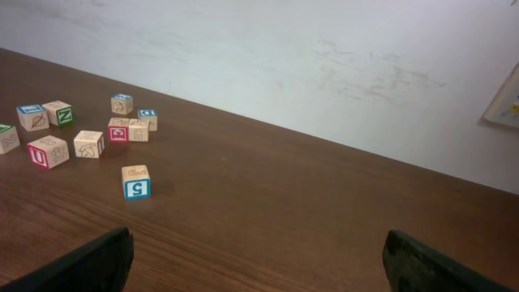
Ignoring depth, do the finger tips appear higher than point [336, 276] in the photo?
Yes.

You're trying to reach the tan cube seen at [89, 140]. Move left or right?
Left.

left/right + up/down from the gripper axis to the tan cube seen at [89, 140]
Left: 0.242 meters, down: 0.078 meters.

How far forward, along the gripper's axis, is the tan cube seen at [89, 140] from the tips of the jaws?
0.269 meters.

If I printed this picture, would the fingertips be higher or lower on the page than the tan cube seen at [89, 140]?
Lower.

